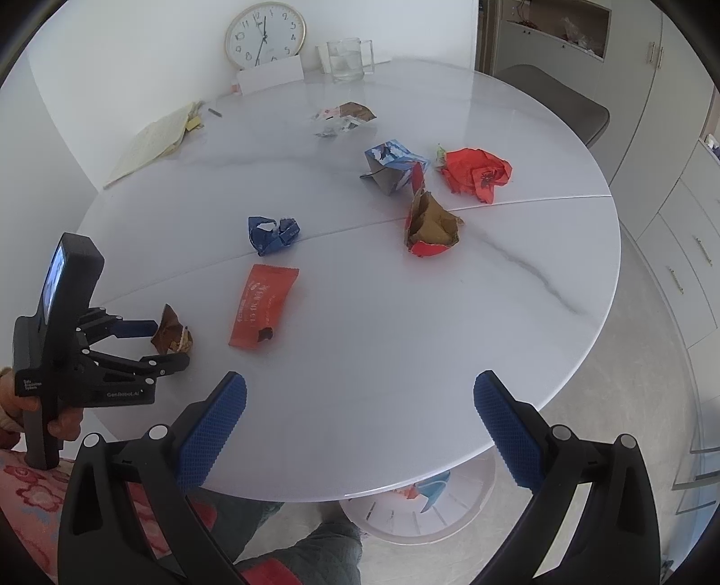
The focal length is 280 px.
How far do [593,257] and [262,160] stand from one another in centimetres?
48.5

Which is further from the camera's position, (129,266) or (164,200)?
(164,200)

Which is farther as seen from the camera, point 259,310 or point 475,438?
point 259,310

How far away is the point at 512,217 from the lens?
0.28m

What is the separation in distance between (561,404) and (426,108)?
3.470ft

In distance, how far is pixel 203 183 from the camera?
1.232ft

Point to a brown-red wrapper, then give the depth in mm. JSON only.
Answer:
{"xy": [431, 225], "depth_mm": 243}

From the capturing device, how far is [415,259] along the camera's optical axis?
26.1cm

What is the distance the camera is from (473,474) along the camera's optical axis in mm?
374

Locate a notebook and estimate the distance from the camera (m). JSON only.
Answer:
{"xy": [153, 141], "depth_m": 0.504}

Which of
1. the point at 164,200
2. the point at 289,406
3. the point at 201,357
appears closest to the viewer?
the point at 289,406

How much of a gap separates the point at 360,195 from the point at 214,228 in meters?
0.19

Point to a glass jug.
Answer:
(348, 58)

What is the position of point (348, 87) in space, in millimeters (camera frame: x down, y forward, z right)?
(-506, 534, -26)

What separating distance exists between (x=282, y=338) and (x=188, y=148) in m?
0.54

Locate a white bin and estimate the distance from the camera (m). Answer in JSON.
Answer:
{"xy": [382, 526], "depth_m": 0.328}

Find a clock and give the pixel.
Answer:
(264, 33)

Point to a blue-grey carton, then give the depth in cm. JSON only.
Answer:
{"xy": [392, 164], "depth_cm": 28.0}

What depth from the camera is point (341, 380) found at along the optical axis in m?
0.21

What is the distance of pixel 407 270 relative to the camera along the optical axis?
255 mm

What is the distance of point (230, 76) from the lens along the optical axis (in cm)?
62.0

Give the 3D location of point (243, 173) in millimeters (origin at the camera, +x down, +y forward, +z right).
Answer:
(-187, 370, -177)

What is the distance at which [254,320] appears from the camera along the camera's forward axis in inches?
8.68
